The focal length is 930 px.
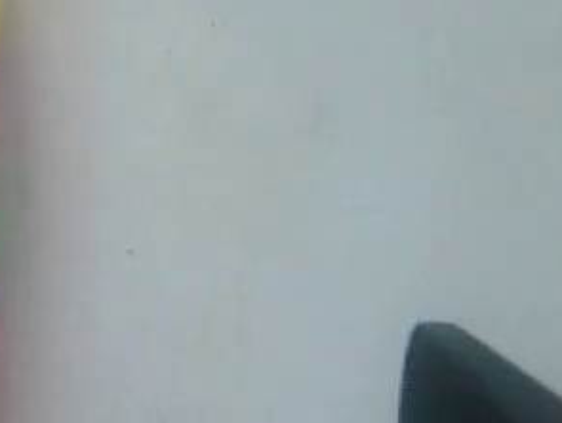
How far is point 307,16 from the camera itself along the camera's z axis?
0.228 m

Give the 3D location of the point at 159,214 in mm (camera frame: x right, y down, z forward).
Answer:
(-31, 1, 236)

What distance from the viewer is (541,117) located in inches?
8.96

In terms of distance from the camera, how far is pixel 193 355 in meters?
0.239

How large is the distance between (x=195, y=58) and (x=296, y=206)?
0.044 metres

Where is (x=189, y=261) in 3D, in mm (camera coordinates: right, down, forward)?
(-23, 13, 237)

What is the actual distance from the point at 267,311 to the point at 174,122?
0.053 m

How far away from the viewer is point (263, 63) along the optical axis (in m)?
0.229

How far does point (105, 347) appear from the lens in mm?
242

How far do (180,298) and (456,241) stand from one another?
0.226ft

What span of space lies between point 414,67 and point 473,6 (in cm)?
1.8

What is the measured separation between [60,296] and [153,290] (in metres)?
0.025

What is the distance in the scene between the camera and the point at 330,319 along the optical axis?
0.777 feet

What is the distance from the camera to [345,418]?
238 mm

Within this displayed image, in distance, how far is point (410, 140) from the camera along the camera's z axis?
230 millimetres

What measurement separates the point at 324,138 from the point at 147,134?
4.4cm

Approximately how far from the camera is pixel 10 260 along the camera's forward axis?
0.241 m

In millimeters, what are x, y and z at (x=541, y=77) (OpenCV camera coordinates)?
(59, -31, 226)
